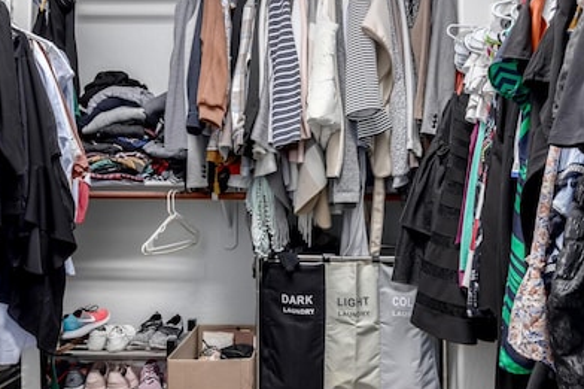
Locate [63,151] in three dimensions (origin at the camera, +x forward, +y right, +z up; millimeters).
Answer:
(1673, -744, 142)

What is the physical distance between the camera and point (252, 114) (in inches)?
71.9

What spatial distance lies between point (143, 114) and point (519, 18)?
1554mm

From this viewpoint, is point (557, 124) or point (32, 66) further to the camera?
point (32, 66)

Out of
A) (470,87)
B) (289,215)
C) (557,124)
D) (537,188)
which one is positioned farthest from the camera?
(289,215)

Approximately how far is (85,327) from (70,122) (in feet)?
3.12

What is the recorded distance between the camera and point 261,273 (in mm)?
2010

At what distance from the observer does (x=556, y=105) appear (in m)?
0.77

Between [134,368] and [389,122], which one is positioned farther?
[134,368]

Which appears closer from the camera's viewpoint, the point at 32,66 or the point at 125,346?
the point at 32,66

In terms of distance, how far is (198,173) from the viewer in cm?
197

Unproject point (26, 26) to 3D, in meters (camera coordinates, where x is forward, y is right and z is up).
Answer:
(1.86, -0.97, 0.62)

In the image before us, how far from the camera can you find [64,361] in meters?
2.28

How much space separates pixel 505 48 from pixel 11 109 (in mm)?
1271

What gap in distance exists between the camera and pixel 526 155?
1091 mm

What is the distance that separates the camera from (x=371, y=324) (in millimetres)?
1989

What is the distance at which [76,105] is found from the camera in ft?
6.78

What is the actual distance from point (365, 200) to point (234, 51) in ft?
2.59

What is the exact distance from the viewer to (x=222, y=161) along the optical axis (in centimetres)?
196

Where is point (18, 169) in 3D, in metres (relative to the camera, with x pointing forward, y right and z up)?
(1.38, -0.73, 0.07)

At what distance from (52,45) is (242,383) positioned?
4.66 ft

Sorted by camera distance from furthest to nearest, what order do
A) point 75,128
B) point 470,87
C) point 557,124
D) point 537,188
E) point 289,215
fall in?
point 289,215 → point 75,128 → point 470,87 → point 537,188 → point 557,124

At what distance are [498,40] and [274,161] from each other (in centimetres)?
88
